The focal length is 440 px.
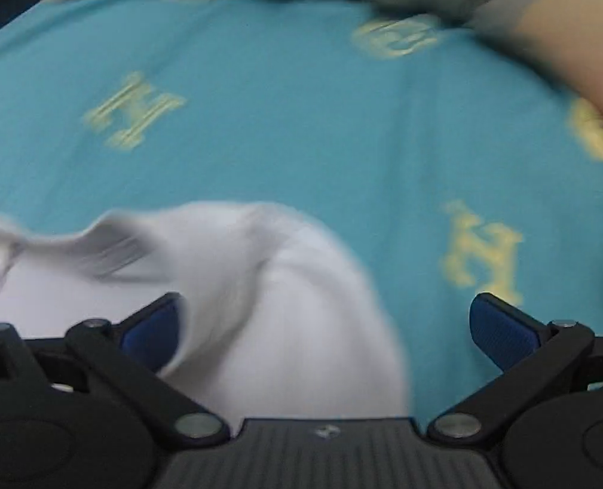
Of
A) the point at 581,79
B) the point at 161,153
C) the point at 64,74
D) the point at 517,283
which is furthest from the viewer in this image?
the point at 581,79

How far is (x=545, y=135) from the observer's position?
26.3 centimetres

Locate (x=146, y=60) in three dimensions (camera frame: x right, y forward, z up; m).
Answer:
(-0.104, 0.261, 0.118)

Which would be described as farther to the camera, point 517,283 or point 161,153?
point 161,153

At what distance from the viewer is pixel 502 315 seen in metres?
0.109

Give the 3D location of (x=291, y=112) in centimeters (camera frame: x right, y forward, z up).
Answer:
(-0.6, 24.0, 7.3)

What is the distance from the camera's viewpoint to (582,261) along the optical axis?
0.641 feet

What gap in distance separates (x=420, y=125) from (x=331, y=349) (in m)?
0.164

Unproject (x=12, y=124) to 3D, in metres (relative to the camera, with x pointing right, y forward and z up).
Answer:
(-0.170, 0.211, 0.064)

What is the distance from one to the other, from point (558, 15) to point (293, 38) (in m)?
0.220

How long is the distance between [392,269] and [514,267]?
0.062m

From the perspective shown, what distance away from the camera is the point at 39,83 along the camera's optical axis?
237 millimetres

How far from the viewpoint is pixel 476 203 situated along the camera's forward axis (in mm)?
212

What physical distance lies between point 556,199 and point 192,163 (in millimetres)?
200

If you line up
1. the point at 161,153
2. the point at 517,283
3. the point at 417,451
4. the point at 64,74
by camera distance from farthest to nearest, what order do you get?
1. the point at 64,74
2. the point at 161,153
3. the point at 517,283
4. the point at 417,451

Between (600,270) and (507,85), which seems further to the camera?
(507,85)

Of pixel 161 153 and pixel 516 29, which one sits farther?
pixel 516 29

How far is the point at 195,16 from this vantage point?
0.310 m

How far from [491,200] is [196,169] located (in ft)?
0.489

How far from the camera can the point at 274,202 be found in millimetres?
196

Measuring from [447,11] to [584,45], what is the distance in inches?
4.81

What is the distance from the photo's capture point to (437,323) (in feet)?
0.543

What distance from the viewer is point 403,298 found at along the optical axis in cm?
17.1
